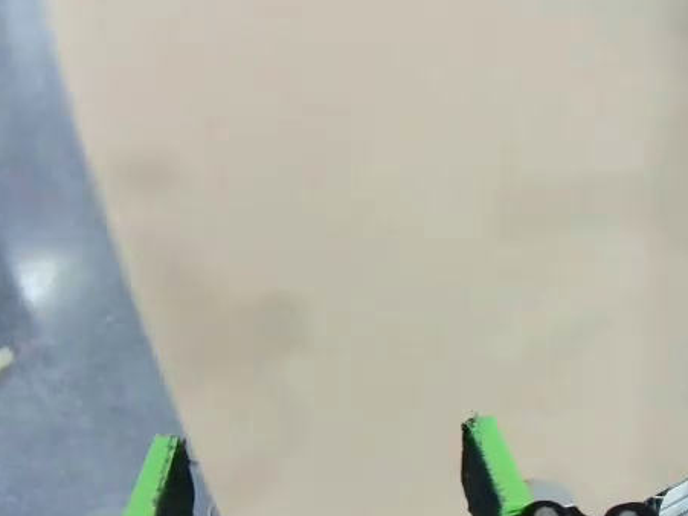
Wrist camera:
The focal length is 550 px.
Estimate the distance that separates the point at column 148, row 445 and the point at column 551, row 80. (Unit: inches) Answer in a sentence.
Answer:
distance from the point at column 148, row 445 to the point at column 551, row 80 is roughly 47.6 in
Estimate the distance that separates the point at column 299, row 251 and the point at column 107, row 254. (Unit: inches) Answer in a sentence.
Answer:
distance from the point at column 299, row 251 to the point at column 107, row 254 is roughly 37.5 in
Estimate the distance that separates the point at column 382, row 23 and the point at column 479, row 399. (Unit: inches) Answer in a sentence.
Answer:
distance from the point at column 382, row 23 to the point at column 479, row 399 is roughly 9.6 in
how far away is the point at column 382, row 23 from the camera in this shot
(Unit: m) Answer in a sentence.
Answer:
The camera sees the point at column 382, row 23 at a depth of 0.308 m.
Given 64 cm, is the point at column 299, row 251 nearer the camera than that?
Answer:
yes
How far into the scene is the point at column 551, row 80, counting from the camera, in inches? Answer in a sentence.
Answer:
The point at column 551, row 80 sits 12.8 in from the camera.
